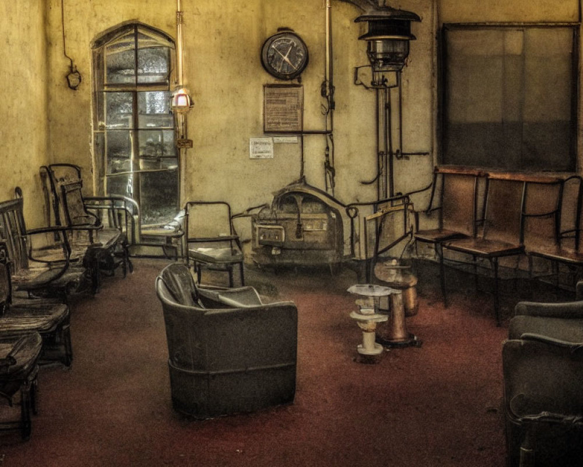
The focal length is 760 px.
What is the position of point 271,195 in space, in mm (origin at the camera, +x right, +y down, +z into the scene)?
(-226, -430, 8523)

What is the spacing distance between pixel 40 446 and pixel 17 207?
9.78ft

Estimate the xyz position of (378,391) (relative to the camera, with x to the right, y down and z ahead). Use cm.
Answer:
(57, 102, 492)

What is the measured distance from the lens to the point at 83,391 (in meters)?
4.98

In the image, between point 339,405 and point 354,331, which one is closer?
point 339,405

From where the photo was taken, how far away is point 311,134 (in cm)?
841

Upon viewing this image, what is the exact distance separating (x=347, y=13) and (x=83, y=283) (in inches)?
159

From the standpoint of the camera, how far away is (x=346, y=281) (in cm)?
816

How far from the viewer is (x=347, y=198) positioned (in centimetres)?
847

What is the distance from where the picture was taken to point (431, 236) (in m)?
7.38

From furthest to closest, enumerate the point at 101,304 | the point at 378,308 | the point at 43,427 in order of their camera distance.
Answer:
the point at 101,304
the point at 378,308
the point at 43,427

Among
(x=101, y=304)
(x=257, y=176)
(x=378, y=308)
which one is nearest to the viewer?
(x=378, y=308)

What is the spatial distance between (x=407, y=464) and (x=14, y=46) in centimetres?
543

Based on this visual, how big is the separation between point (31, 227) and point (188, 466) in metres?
4.40

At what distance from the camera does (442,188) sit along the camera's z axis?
26.3ft

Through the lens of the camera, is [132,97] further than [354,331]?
Yes

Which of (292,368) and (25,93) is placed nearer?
(292,368)

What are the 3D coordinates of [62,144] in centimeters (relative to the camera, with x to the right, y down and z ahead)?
(-260, -101, 859)

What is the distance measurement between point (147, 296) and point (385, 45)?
3.31 m

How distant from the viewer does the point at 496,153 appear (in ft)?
25.3

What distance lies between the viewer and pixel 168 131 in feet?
29.1

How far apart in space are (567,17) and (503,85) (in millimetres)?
866

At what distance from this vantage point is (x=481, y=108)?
7805mm
